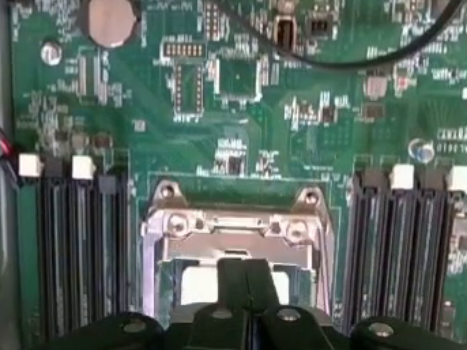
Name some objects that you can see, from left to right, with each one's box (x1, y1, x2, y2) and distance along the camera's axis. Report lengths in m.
- black memory slot: [35, 180, 59, 339], 0.215 m
- black memory slot: [53, 181, 75, 335], 0.215 m
- black memory slot: [67, 182, 87, 330], 0.218 m
- black memory slot: [76, 181, 102, 325], 0.217 m
- black memory slot: [95, 177, 118, 316], 0.222 m
- black memory slot: [109, 173, 133, 312], 0.216 m
- black memory slot: [343, 170, 387, 332], 0.191 m
- black memory slot: [365, 189, 395, 316], 0.207 m
- black memory slot: [384, 189, 418, 319], 0.202 m
- black memory slot: [399, 191, 425, 321], 0.208 m
- black memory slot: [411, 170, 453, 331], 0.202 m

